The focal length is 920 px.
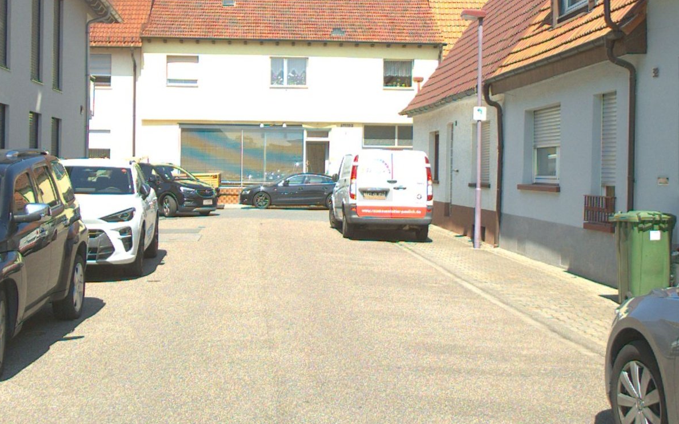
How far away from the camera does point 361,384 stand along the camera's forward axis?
6548 mm

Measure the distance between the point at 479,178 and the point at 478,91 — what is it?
297 centimetres

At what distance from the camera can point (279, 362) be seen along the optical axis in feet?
23.8

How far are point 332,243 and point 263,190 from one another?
1718 cm

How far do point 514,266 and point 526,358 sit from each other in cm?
738

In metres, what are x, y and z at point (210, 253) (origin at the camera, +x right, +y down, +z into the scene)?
(-2.28, 0.70, 16.27)

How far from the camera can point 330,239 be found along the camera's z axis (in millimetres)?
19368

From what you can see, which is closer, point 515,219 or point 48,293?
point 48,293

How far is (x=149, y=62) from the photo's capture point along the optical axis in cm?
3742

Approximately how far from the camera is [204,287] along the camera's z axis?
38.6 feet

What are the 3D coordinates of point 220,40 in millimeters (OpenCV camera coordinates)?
(-4848, -6710, 37339)

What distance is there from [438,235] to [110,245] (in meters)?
10.9

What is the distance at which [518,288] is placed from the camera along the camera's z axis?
1256 cm

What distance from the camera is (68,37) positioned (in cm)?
2313

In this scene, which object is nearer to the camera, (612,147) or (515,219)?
(612,147)

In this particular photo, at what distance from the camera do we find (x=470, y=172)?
2150 centimetres

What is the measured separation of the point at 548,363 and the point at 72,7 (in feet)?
63.0

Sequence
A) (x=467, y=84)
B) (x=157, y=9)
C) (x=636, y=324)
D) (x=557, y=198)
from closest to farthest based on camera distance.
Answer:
(x=636, y=324), (x=557, y=198), (x=467, y=84), (x=157, y=9)

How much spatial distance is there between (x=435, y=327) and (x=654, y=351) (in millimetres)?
4208

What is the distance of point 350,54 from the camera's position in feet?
125

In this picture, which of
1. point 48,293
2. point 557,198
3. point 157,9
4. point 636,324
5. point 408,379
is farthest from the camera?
point 157,9

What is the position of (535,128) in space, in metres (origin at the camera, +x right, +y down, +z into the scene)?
(3.63, -1.49, 17.35)

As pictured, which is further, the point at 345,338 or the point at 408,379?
the point at 345,338
